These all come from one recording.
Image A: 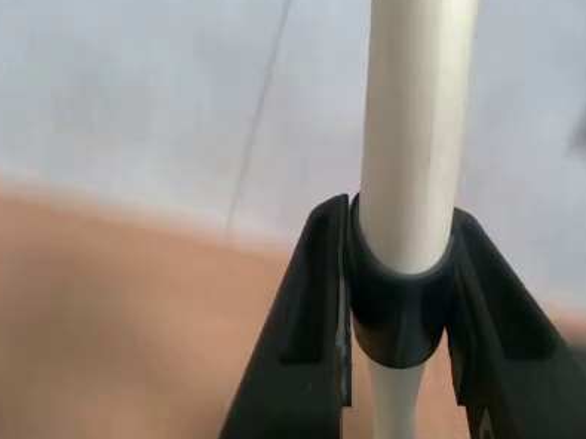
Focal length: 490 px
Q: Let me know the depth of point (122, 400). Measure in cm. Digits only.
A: 50.5
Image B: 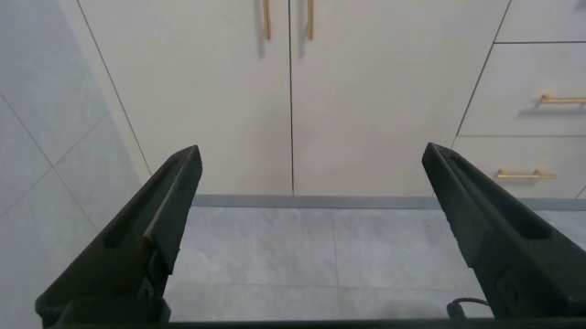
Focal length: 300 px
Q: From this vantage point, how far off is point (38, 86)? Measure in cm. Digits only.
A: 50.9
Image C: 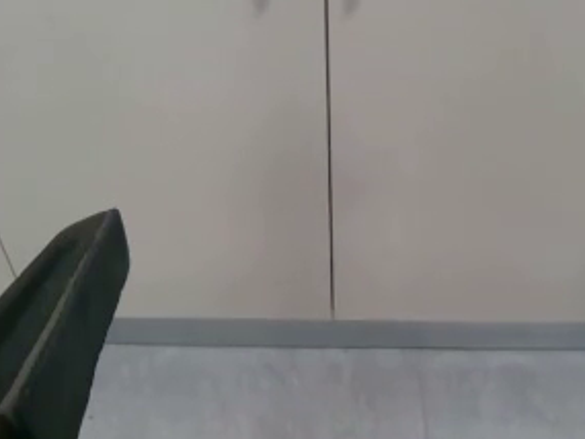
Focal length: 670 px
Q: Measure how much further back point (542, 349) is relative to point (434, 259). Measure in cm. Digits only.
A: 13.0
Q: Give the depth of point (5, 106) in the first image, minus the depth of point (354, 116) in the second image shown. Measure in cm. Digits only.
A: -10.2
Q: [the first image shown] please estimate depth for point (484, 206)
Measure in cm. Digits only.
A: 71.9
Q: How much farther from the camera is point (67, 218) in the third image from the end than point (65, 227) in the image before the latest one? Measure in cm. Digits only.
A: 11.3
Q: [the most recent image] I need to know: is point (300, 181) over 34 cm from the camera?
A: yes
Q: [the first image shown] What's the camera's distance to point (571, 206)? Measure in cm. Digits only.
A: 72.3
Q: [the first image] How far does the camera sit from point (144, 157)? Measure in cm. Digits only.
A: 67.6
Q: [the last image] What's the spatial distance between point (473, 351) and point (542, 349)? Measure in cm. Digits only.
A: 10.6
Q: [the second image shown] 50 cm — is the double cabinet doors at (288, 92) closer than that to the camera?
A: no
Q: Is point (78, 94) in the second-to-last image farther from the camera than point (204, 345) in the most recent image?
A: no
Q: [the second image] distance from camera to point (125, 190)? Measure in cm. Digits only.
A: 78.1
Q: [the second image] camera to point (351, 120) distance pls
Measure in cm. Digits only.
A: 74.4
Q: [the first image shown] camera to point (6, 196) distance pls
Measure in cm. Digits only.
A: 68.5
